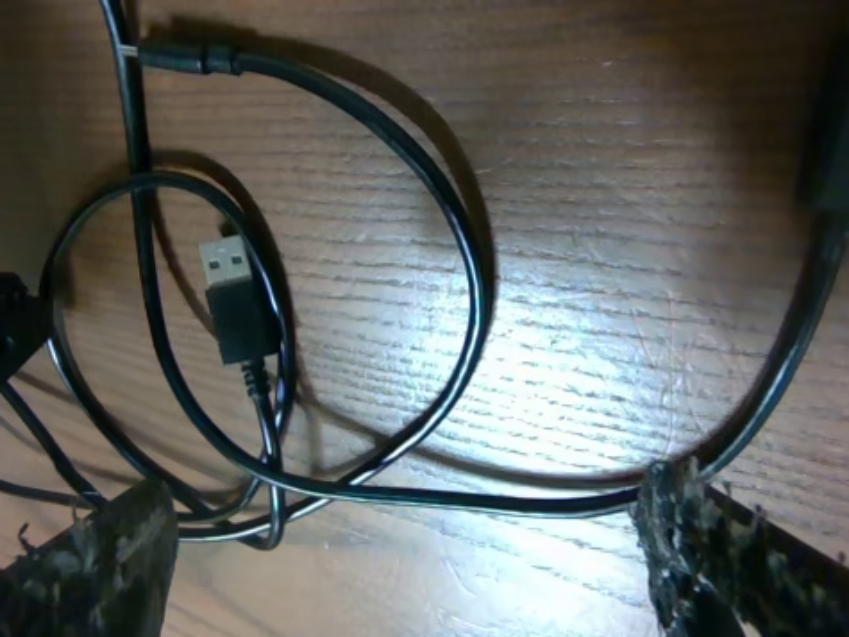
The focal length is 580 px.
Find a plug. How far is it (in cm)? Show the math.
Position in the image: (247, 330)
Edge pixels: (223, 238), (255, 361)
Apparent span = √((255 - 223)² + (361 - 238)²) = 127 px
True span ≈ 3.4 cm
Distance = focal length · true span / apparent span = 580 · 3.4 / 127 = 15.5 cm
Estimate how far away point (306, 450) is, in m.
0.176
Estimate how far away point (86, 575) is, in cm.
7.5
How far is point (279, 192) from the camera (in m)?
0.145
